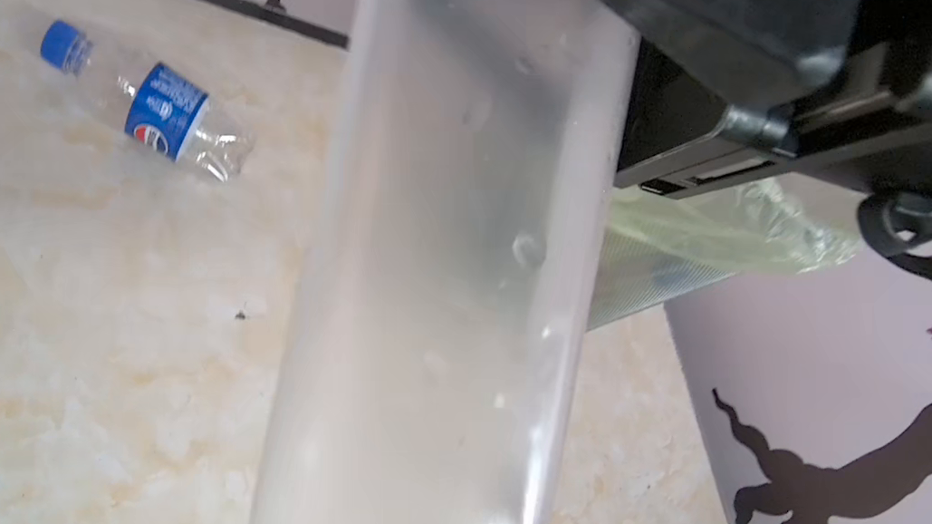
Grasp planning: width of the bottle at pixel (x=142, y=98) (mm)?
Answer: 56
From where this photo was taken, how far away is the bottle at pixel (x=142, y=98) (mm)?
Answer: 435
